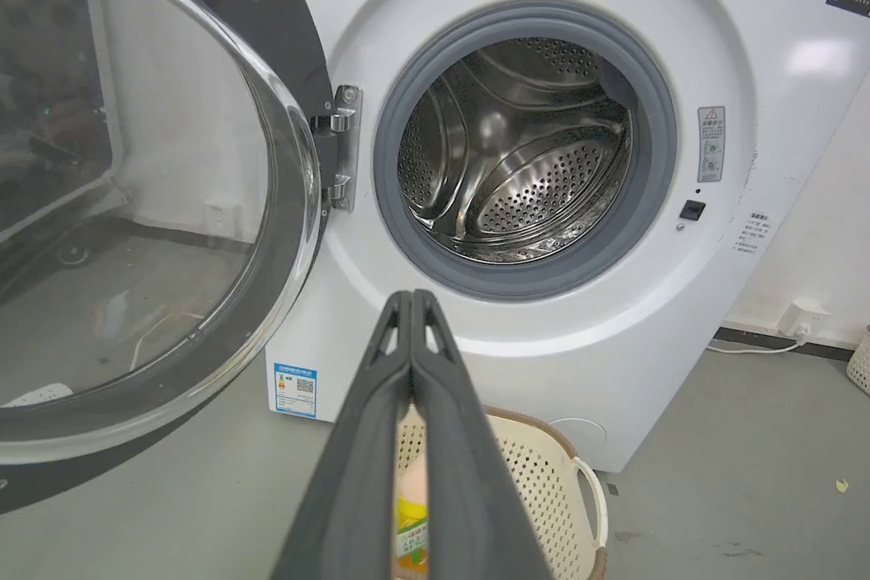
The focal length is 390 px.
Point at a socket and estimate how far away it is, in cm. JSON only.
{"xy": [805, 312], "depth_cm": 102.0}
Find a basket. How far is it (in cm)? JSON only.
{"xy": [540, 456], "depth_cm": 57.2}
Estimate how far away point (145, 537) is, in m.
0.501
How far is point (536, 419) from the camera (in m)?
0.572
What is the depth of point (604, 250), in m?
0.486
